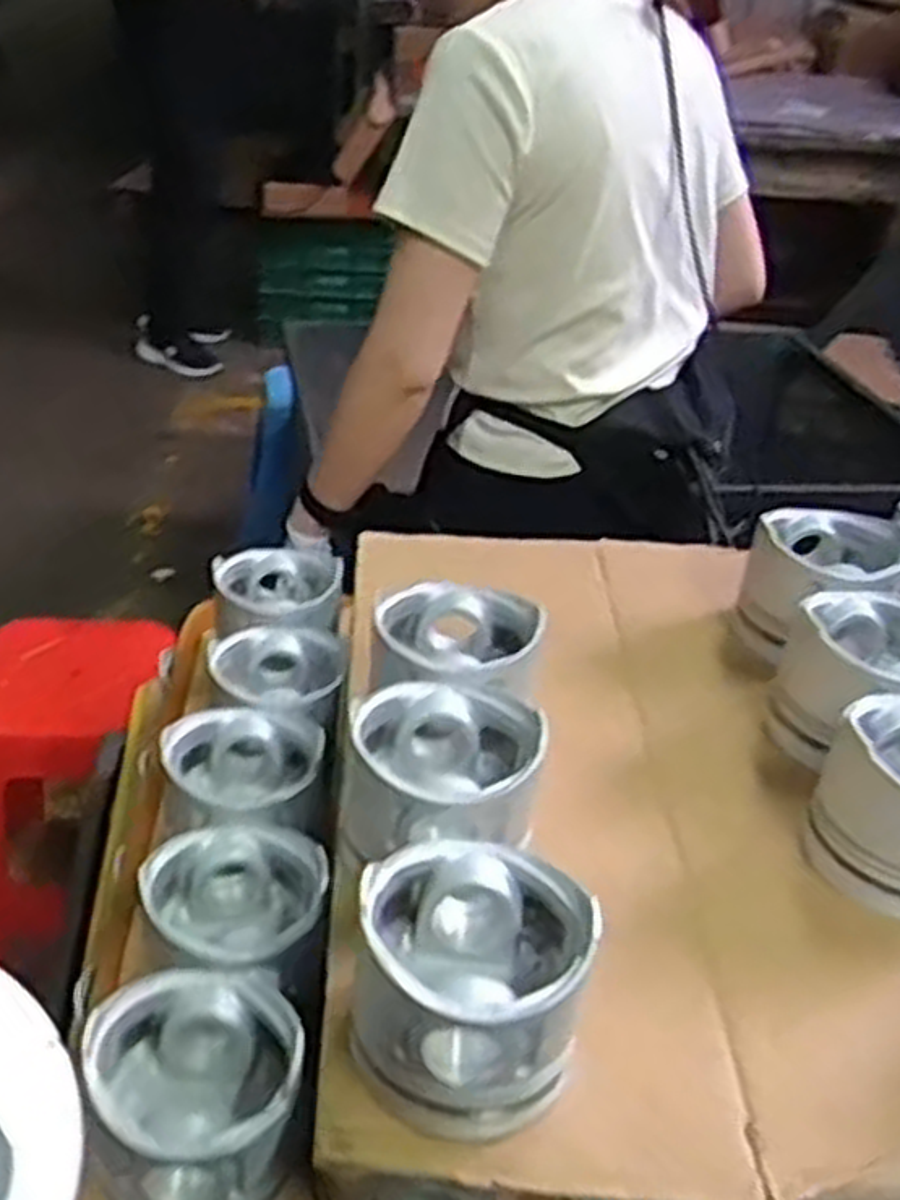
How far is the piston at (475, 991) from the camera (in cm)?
54.0
